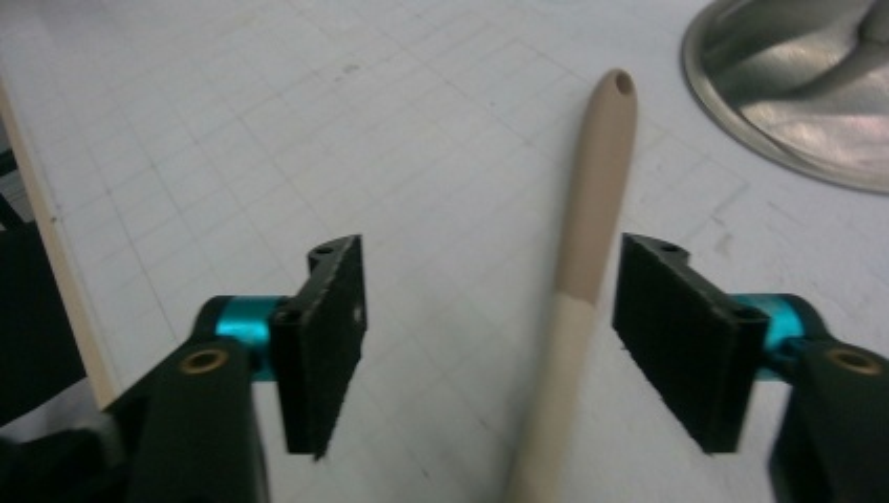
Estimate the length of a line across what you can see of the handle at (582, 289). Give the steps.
Actual size ≈ 1.7 cm
Opposite edges: (554, 284), (599, 293)
Size in pixels = sqrt((599 - 554)^2 + (293 - 284)^2) = 46 px
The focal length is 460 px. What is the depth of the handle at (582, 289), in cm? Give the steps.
Depth = focal length * actual size / size in pixels = 460 * 1.7 / 46 = 17.0 cm
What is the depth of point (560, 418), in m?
0.146
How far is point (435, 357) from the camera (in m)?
0.161
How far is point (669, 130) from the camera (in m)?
0.202
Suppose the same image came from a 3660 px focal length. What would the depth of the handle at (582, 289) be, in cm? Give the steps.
Depth = focal length * actual size / size in pixels = 3660 * 1.7 / 46 = 135.3 cm
